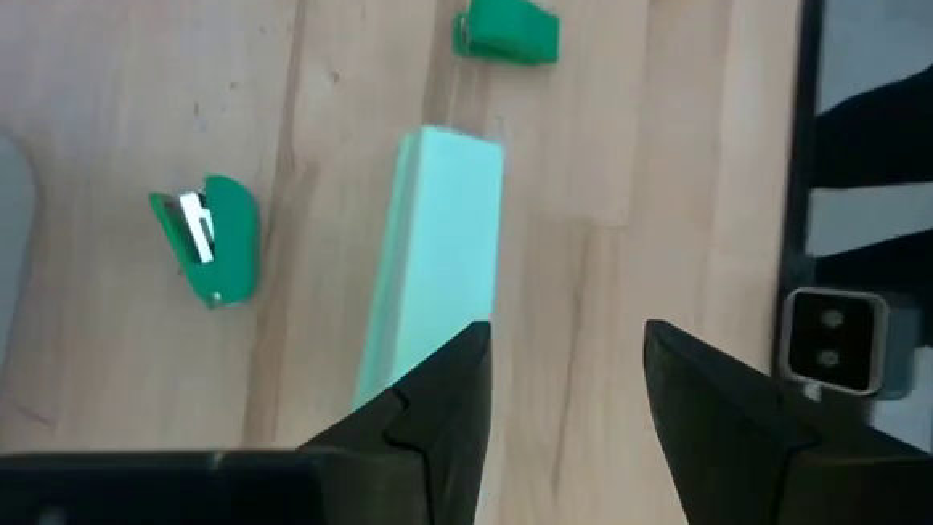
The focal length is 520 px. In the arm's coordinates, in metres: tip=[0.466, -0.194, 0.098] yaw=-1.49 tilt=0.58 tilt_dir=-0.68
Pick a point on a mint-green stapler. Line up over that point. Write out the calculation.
Mint-green stapler: at (429, 267)
Where the gripper would land: (441, 312)
Offset right in the picture ~ -0.016 m
Offset up in the picture ~ 0.016 m
Picture right, in the arm's axes = (cos(yaw), sin(yaw)) = (cos(-1.49), sin(-1.49)) = (0.081, -0.997)
Picture up, in the arm's axes = (-sin(yaw), cos(yaw)) = (0.997, 0.081)
Move = offset right * picture right + offset up * picture up = -0.016 * (0.081, -0.997) + 0.016 * (0.997, 0.081) = (0.015, 0.017) m
Goal = tip + move = (0.466, -0.194) + (0.015, 0.017) = (0.481, -0.177) m
Distance to move = sqrt(0.015**2 + 0.017**2) = 0.023 m
Lined up before moving (within 0.02 m)? 0.023 >= 0.02, so no
